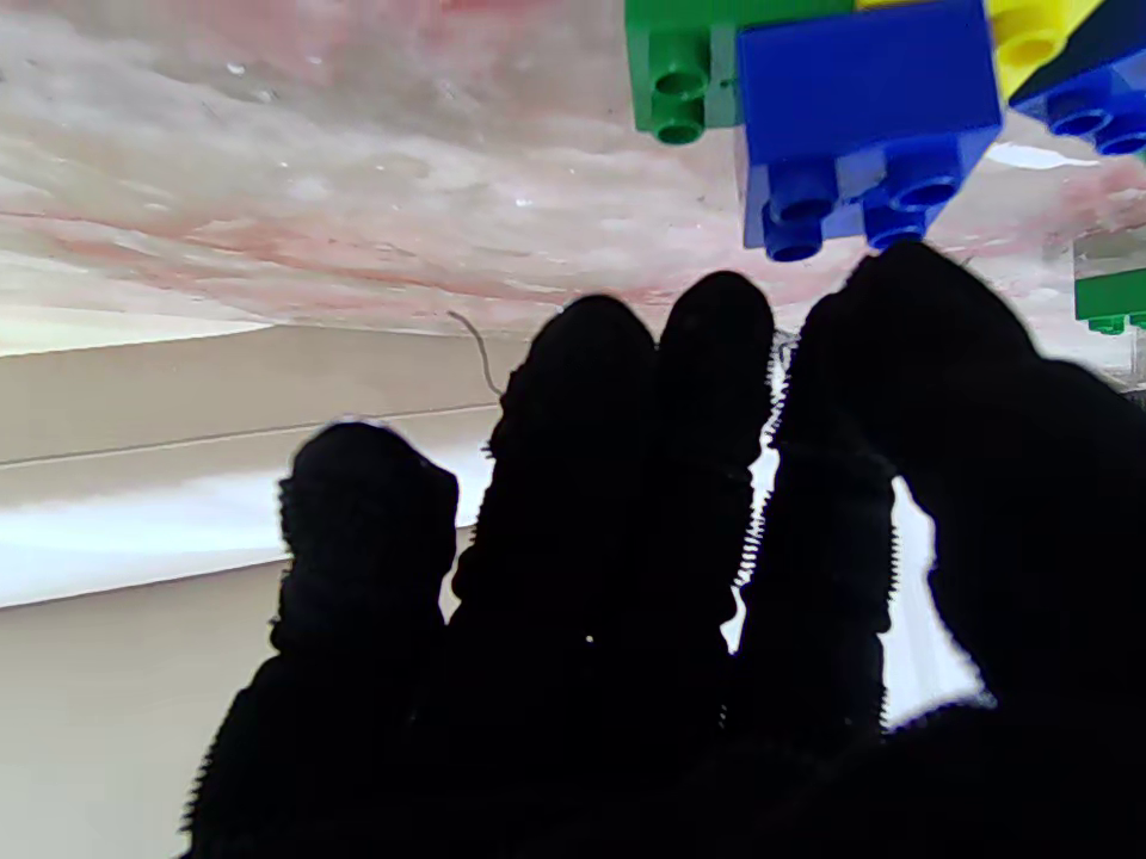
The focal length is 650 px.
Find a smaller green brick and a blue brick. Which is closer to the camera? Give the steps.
Smaller green brick: pixel (1125, 300), depth ≈ 29.5 cm
Blue brick: pixel (870, 103), depth ≈ 8.5 cm
Compare the depths: 8.5 < 29.5
Answer: blue brick
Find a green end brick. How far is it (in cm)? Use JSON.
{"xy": [695, 85], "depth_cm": 9.9}
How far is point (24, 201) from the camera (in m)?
0.205
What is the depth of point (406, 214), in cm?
22.1
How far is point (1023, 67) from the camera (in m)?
0.104
